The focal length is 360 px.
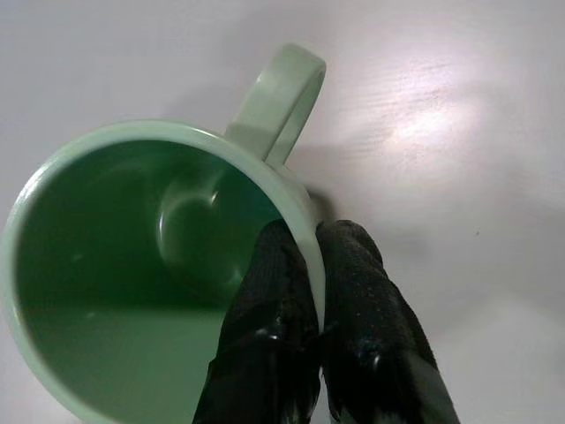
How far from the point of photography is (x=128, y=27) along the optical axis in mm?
212

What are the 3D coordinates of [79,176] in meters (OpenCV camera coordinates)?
(-0.051, -0.008, 0.089)

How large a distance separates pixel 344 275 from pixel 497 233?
0.160 metres

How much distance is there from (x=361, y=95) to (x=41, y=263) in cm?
17.2

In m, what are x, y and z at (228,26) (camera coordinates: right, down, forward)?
(-0.032, -0.104, 0.203)

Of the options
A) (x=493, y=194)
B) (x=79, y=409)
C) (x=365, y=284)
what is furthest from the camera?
(x=493, y=194)

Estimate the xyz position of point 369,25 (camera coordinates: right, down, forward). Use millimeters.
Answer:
(47, -101, 197)

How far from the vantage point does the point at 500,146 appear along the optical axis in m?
0.189

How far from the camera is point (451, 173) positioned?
195 mm

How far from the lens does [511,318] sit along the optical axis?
0.188 m

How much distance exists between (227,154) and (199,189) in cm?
6.9

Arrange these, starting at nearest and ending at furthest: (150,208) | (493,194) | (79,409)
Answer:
(79,409)
(150,208)
(493,194)

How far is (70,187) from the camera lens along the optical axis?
90 mm

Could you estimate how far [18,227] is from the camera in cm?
8.6

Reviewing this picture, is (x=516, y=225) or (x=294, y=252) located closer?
(x=294, y=252)

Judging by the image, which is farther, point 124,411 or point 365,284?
point 124,411

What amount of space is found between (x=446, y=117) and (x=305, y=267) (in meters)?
0.161

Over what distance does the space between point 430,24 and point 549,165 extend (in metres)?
0.097

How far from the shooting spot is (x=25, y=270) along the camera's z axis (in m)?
0.089

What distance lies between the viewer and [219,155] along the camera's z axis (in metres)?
0.077

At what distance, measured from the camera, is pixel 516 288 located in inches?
7.40

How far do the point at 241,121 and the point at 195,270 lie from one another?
76 millimetres

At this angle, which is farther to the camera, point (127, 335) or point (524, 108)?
point (524, 108)
